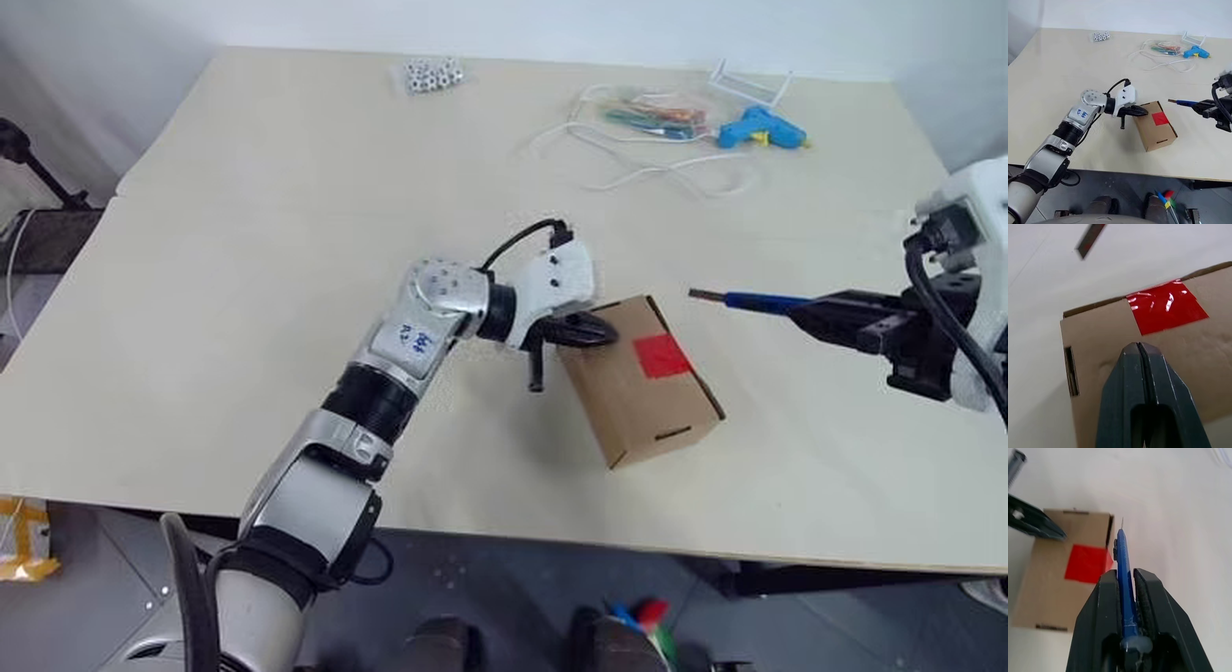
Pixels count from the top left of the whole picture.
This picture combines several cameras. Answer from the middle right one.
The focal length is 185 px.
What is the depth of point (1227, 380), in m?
0.089
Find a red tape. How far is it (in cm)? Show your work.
Position in the image: (1167, 311)
Edges: (1134, 317), (1195, 297)
Span in the image = sqrt((1195 - 1134)^2 + (317 - 297)^2) = 64 px
Real span ≈ 4.4 cm
Depth = focal length * real span / span in the image = 185 * 4.4 / 64 = 12.7 cm
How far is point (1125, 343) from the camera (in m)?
0.108
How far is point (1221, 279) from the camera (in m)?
0.132
